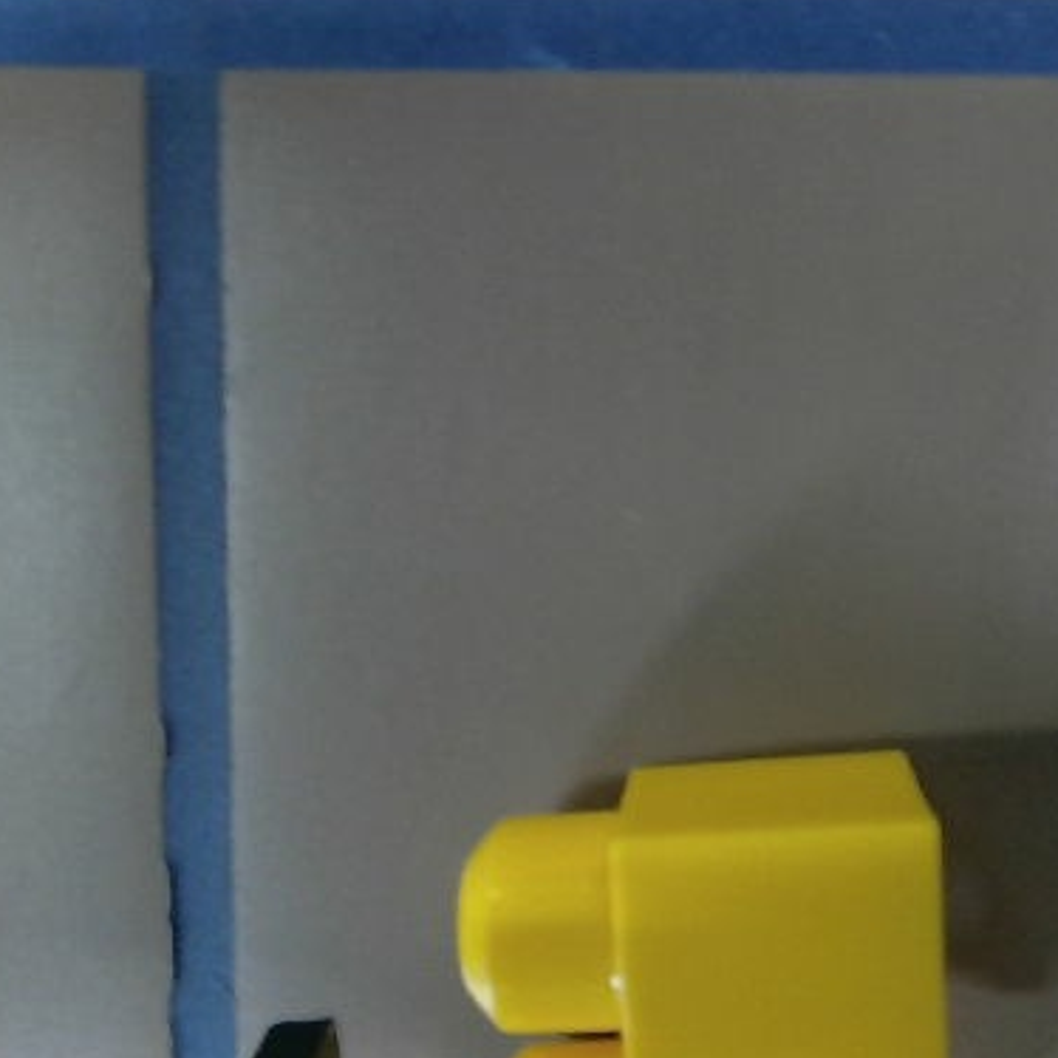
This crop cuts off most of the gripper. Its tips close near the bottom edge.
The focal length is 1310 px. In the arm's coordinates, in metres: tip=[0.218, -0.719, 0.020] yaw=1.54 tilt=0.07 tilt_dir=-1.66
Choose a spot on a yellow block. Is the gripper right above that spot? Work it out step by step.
Yellow block: pixel (714, 1011)
Where the gripper would land: (751, 1047)
Gap right in the picture ≈ -0.004 m
Gap up in the picture ≈ 0.009 m
Picture right, in the arm's axes = (cos(yaw), sin(yaw)) = (cos(1.54), sin(1.54)) = (0.031, 1.000)
Picture up, in the arm's axes = (-sin(yaw), cos(yaw)) = (-1.000, 0.031)
Move = gap right · picture right + gap up · picture up = -0.004 · (0.031, 1.000) + 0.009 · (-1.000, 0.031) = (-0.009, -0.004) m
Target = tip + move = (0.218, -0.719) + (-0.009, -0.004) = (0.209, -0.723) m
Distance to move = √((-0.009)² + (-0.004)²) = 0.010 m
Lined up (within 0.02 m)? 0.010 < 0.02, so yes
